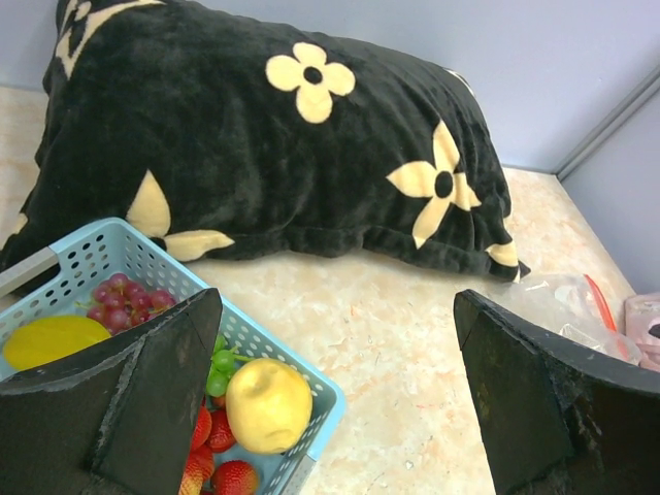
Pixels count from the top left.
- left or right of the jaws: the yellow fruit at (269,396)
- Left.
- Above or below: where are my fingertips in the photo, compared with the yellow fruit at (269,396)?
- Above.
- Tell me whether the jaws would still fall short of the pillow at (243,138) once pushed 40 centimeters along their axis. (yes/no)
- No.
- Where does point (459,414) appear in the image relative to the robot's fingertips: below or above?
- Below.
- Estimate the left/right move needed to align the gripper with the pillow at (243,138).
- 9.7 centimeters left.
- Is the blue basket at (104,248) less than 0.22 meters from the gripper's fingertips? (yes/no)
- No.
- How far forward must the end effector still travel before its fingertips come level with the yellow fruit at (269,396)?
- 3.5 centimeters.
